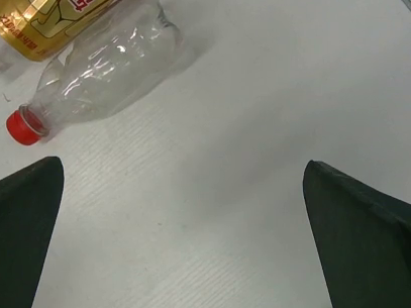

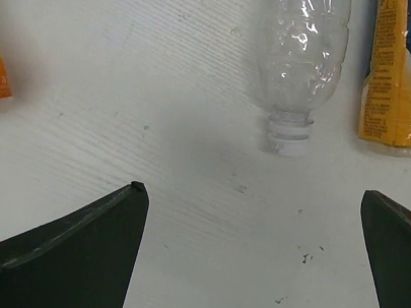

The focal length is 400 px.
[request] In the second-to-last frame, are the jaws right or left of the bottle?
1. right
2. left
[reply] 1. right
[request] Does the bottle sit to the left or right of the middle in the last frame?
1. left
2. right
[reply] 2. right
